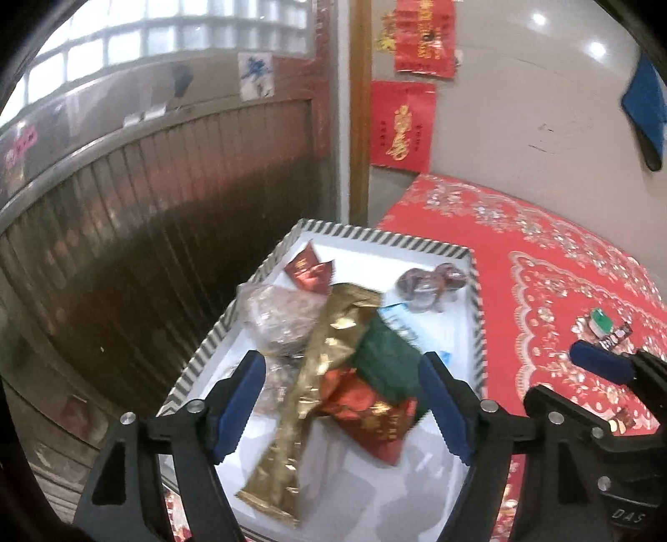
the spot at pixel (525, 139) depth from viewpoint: 43.7 cm
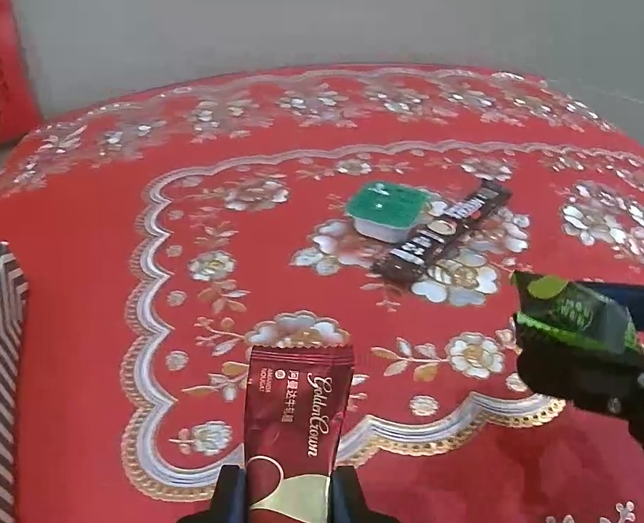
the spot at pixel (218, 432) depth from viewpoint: 17.0 cm
